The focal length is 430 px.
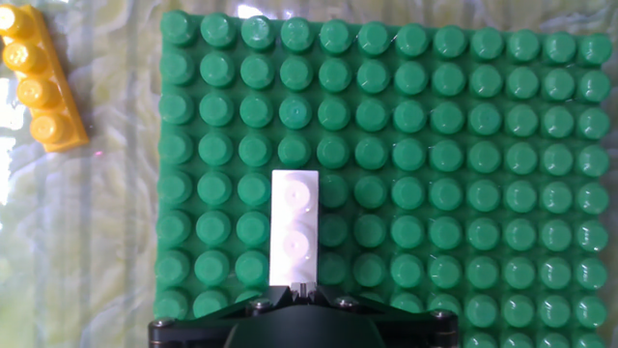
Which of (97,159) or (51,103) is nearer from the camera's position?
(51,103)

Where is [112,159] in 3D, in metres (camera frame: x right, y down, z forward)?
(-0.182, -0.009, 0.399)

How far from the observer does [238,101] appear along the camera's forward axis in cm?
35.5

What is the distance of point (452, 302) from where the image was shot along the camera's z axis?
356 mm

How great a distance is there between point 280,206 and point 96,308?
23.1 cm

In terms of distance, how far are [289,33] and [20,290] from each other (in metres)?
0.328

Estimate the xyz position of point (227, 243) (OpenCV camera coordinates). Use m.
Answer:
(-0.068, 0.059, 0.353)

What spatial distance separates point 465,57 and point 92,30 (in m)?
0.332

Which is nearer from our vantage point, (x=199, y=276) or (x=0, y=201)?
(x=199, y=276)

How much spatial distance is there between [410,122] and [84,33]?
303mm

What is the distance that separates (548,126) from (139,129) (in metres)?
0.358

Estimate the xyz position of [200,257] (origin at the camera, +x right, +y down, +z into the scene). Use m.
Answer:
(-0.088, 0.069, 0.347)

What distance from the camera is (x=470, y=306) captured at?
14.10 inches

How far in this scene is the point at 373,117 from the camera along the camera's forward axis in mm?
354

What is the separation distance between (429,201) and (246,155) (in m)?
0.155

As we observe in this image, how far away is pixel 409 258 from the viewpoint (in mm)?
355

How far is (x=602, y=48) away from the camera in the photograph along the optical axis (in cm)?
36.9

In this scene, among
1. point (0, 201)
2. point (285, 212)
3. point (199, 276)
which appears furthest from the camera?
point (0, 201)

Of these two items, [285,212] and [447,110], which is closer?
[285,212]

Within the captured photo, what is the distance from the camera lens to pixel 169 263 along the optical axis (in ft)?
1.124

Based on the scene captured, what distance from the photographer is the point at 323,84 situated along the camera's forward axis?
354 millimetres

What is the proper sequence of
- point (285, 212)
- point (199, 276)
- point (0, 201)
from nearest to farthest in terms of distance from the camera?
point (285, 212), point (199, 276), point (0, 201)

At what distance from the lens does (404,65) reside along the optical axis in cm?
35.8
